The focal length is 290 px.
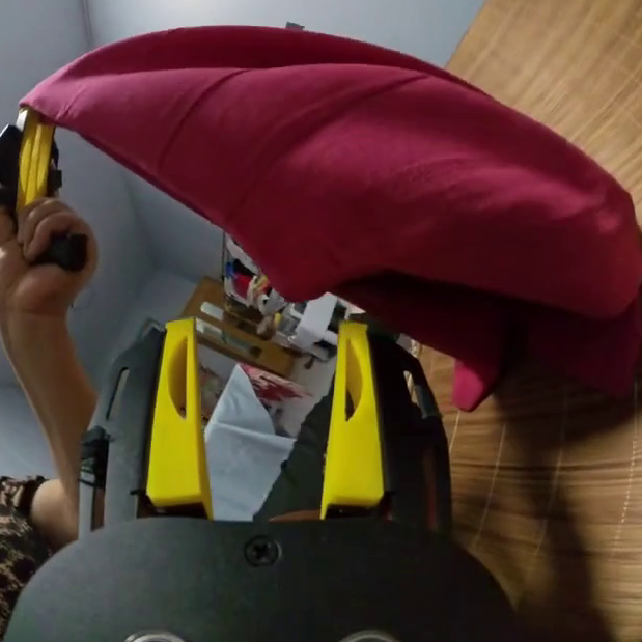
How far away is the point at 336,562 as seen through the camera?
42 millimetres

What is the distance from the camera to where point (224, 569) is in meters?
0.037

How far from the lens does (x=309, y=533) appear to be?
4.6cm

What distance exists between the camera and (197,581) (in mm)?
35

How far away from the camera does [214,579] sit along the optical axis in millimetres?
36

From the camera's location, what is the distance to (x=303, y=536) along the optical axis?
0.046 m

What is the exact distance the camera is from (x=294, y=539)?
1.76 inches

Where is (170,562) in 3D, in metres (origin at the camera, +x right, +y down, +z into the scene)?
(-0.025, 0.044, 0.036)

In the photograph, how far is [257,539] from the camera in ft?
0.145

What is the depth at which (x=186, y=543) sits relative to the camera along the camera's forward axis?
0.040 metres
